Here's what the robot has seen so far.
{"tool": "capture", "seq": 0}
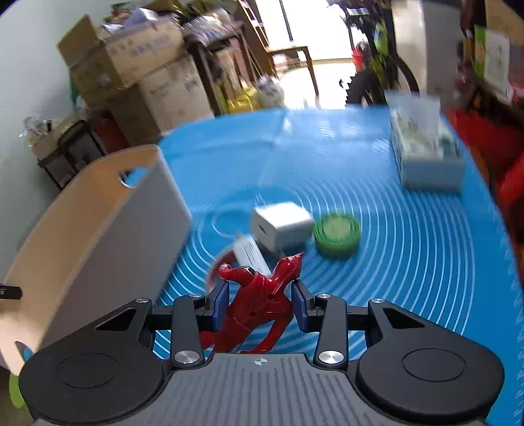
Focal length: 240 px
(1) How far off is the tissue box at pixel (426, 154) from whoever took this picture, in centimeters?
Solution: 22.8 centimeters
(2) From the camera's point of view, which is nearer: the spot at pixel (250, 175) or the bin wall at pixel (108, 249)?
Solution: the bin wall at pixel (108, 249)
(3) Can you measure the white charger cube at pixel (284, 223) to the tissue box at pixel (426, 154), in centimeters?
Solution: 19.1 centimeters
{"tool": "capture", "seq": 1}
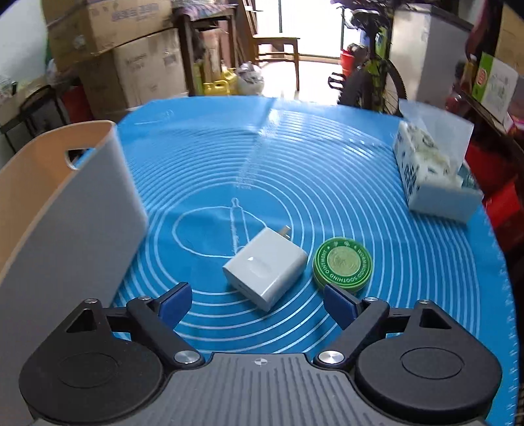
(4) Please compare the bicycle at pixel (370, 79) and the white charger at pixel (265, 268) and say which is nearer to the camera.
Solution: the white charger
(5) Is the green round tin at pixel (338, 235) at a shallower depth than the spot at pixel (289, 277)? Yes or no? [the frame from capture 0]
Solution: no
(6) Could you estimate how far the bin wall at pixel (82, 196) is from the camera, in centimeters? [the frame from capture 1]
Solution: 12.9 centimeters
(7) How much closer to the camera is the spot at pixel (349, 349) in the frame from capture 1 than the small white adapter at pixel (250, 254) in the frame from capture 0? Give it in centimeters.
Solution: 15.7 centimeters
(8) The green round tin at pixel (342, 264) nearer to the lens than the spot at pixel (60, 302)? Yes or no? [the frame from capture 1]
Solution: no
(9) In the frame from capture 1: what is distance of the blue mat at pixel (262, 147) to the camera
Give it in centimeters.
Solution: 31.7 centimeters
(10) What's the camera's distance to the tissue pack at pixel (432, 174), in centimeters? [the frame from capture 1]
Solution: 19.8 centimeters
